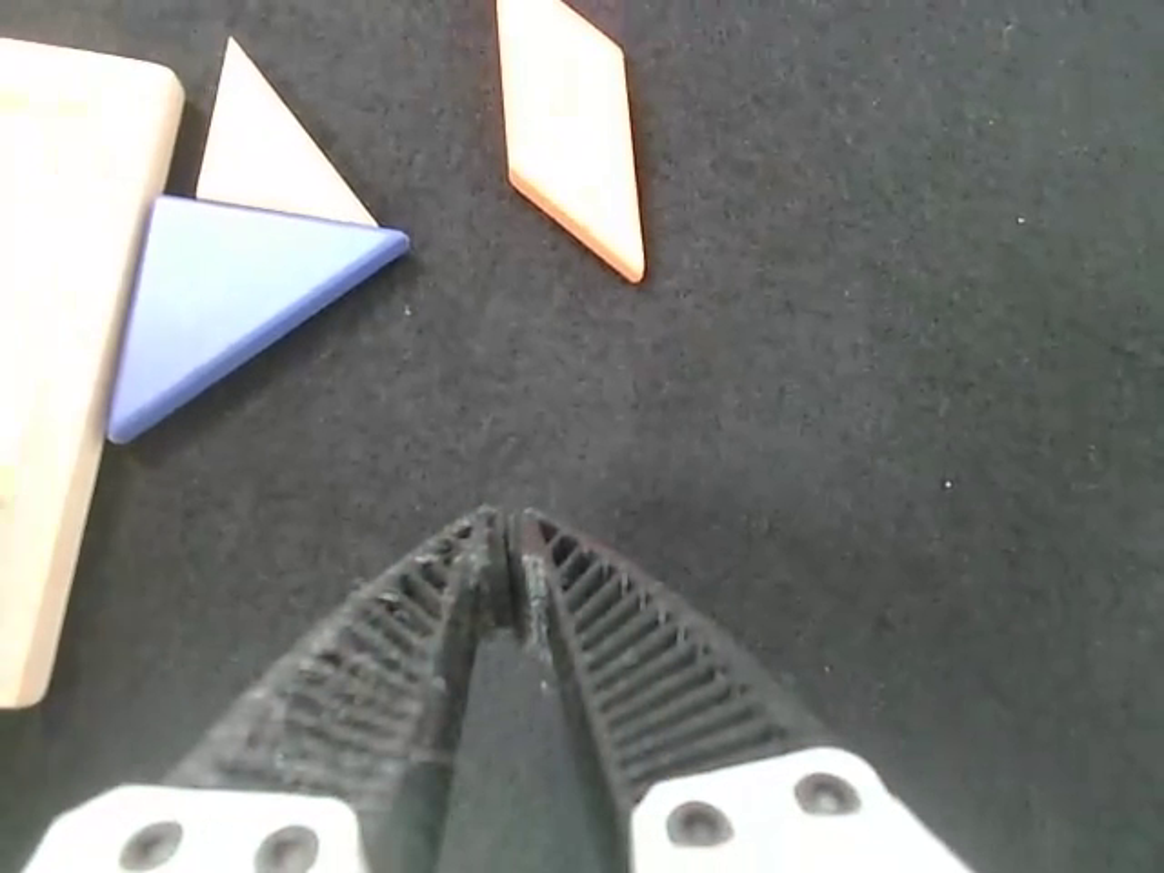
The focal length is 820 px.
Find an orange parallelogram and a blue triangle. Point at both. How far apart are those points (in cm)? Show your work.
Orange parallelogram: pixel (573, 128), depth ≈ 17.3 cm
Blue triangle: pixel (220, 301), depth ≈ 15.6 cm
Offset in the image plane ≈ 7.7 cm
Depth offset = 17.3 - 15.6 = 1.7 cm
Straight-line distance = sqrt(offset in the image plane^2 + depth offset^2) = sqrt(7.7^2 + 1.7^2) = 7.9 cm
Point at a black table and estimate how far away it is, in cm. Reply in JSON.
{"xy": [873, 364], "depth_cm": 17.5}
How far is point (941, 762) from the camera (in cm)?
16.4
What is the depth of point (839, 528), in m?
0.169
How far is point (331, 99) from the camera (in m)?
0.173
